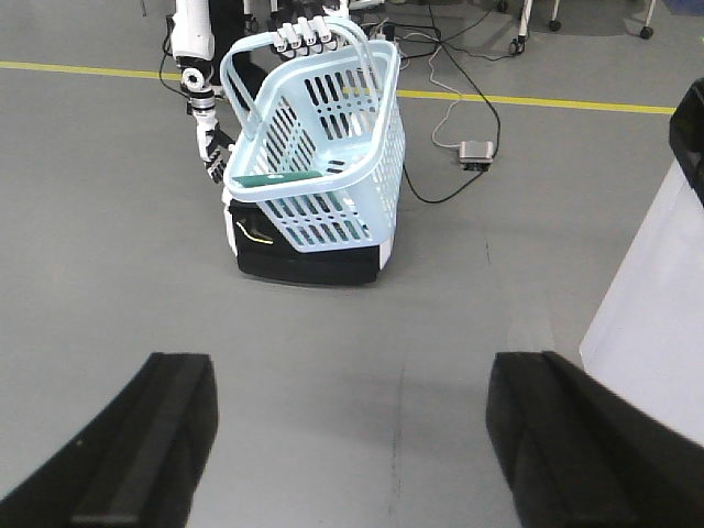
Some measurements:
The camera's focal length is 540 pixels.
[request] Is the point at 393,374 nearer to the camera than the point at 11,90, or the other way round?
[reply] point at 393,374
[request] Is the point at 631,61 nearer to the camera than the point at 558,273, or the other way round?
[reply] point at 558,273
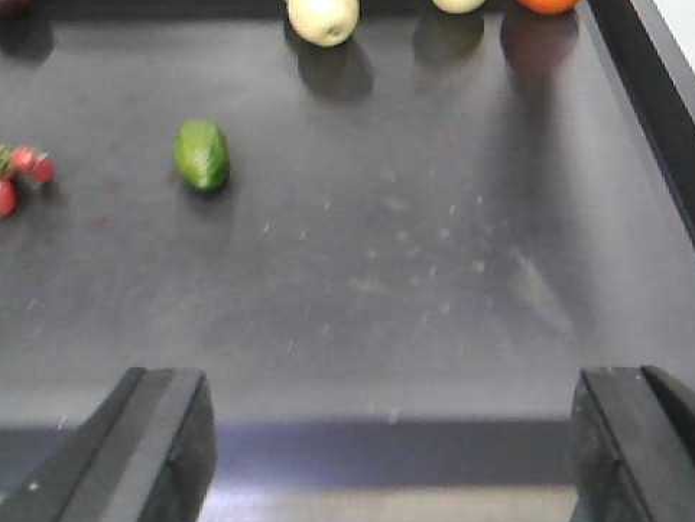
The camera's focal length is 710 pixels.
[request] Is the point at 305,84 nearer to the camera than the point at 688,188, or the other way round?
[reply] point at 688,188
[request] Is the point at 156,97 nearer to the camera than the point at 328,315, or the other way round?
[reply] point at 328,315
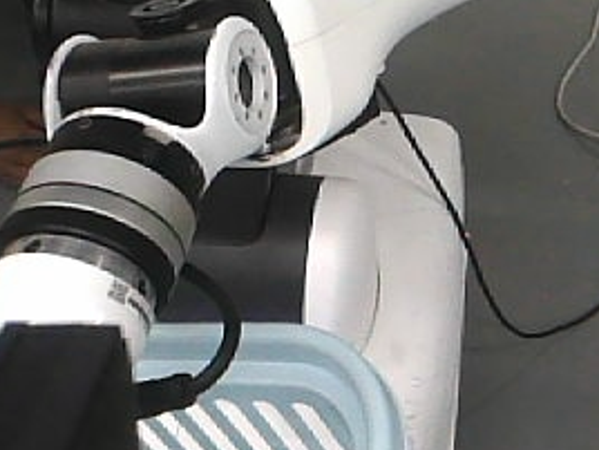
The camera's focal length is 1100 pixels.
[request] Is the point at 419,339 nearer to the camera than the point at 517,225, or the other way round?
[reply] point at 419,339
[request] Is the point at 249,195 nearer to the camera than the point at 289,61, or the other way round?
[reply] point at 289,61
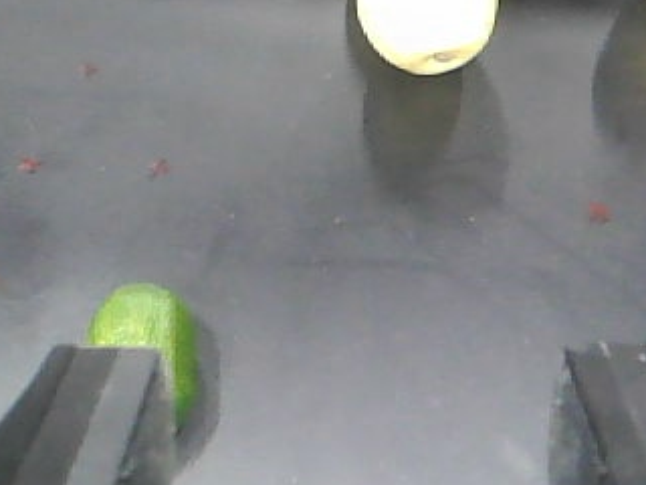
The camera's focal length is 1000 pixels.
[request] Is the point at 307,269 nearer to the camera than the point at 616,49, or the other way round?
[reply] point at 307,269
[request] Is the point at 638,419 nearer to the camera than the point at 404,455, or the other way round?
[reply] point at 638,419
